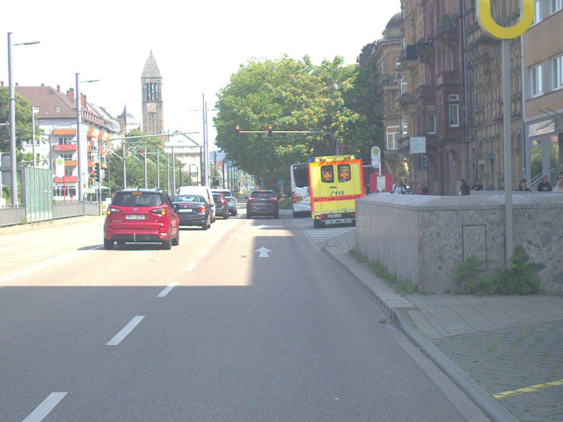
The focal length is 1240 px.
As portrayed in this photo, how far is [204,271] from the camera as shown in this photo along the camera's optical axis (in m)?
23.7

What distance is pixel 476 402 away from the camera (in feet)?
29.3

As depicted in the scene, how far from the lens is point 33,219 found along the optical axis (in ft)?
187

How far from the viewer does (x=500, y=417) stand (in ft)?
27.2

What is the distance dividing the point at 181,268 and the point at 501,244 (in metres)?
9.42

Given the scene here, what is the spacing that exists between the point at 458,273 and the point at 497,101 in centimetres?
5829

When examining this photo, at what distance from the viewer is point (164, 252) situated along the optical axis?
3095 cm

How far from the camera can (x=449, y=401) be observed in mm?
9065

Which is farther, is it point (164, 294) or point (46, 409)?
point (164, 294)

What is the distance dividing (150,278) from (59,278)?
1580 millimetres

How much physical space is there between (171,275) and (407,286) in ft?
19.5

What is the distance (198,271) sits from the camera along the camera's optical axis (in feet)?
79.6

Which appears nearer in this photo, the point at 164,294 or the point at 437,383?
the point at 437,383

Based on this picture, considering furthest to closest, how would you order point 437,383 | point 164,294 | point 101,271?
point 101,271 > point 164,294 > point 437,383

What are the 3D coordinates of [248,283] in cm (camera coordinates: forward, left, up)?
(2070, 55, -120)

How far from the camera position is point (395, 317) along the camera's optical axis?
15.1 metres

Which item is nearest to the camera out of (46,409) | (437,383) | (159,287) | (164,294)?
(46,409)

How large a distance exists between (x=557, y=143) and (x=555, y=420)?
51.3 metres

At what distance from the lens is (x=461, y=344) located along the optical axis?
12.3 meters

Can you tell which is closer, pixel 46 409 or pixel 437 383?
pixel 46 409

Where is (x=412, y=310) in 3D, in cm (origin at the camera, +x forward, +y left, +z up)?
(1479, -156, -117)

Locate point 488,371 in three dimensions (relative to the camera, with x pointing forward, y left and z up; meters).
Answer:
(10.47, -1.74, -1.34)

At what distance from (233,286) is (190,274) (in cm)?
282
